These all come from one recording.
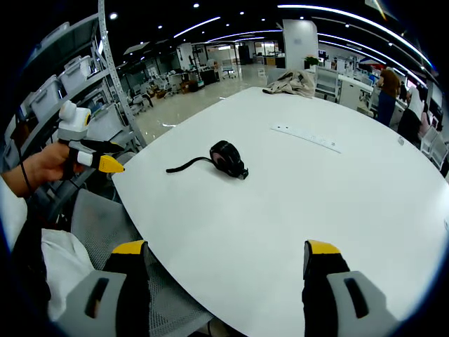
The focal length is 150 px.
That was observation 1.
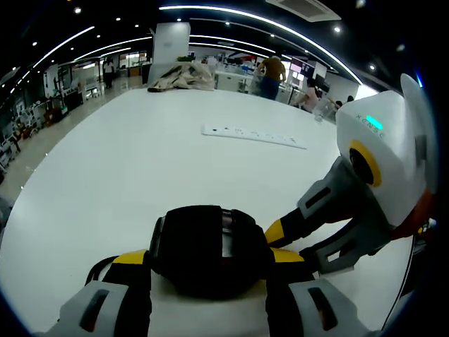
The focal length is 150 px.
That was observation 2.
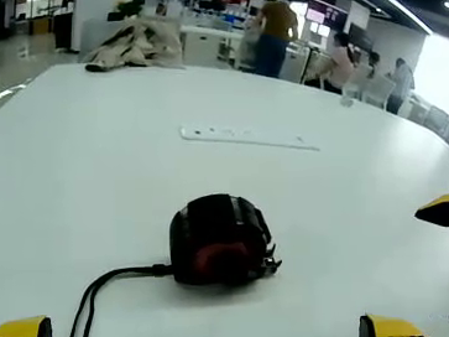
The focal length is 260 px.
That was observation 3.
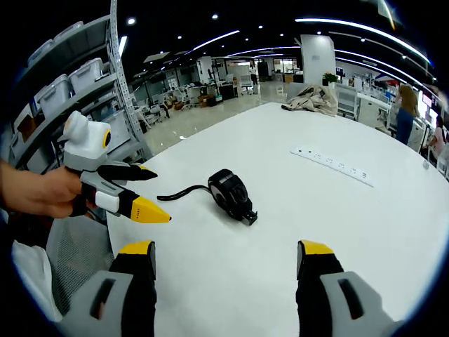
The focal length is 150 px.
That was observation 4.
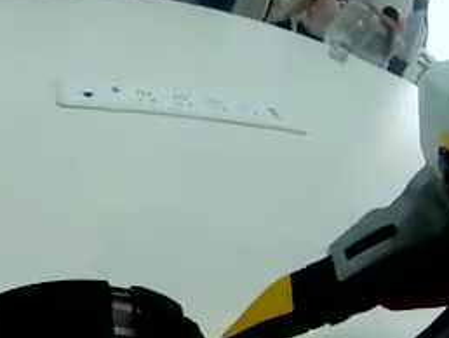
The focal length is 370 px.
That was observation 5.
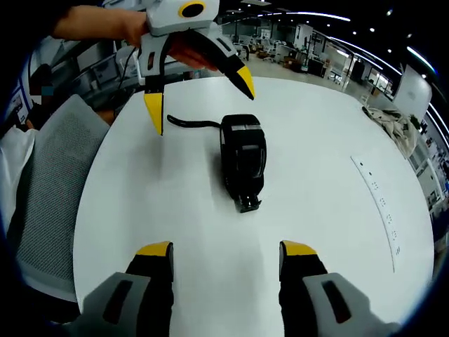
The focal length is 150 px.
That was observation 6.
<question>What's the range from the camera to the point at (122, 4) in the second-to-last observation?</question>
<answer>0.72 m</answer>
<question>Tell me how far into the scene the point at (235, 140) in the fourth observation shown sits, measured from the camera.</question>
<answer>0.57 m</answer>
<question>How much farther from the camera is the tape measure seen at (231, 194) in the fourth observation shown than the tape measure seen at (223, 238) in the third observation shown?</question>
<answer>0.06 m</answer>
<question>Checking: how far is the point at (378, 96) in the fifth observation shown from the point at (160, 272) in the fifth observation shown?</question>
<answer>0.78 m</answer>
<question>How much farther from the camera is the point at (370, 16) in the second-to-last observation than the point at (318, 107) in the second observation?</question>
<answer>0.63 m</answer>
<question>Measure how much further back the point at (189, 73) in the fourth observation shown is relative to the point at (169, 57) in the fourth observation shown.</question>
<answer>0.87 m</answer>
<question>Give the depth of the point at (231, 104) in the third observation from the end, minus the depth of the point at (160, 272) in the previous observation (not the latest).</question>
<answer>3.96 m</answer>
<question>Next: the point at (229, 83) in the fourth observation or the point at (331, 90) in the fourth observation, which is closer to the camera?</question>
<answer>the point at (331, 90) in the fourth observation</answer>
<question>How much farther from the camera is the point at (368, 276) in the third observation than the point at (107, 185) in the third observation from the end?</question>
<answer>0.14 m</answer>
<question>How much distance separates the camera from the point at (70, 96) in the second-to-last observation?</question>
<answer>0.34 m</answer>
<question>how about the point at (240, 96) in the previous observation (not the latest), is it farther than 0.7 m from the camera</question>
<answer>no</answer>
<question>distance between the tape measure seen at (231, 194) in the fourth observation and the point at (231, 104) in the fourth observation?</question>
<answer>4.47 m</answer>
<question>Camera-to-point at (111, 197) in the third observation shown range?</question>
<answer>0.31 m</answer>
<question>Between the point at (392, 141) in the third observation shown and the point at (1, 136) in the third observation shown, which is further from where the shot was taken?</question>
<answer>the point at (392, 141) in the third observation shown</answer>
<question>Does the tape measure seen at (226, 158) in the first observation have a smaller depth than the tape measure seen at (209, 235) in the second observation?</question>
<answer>no</answer>
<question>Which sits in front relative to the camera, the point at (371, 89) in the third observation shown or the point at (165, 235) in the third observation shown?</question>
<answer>the point at (165, 235) in the third observation shown</answer>
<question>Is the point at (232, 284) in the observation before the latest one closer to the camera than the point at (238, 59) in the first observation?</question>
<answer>yes</answer>
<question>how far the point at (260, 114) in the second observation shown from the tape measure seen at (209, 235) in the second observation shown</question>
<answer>0.55 m</answer>
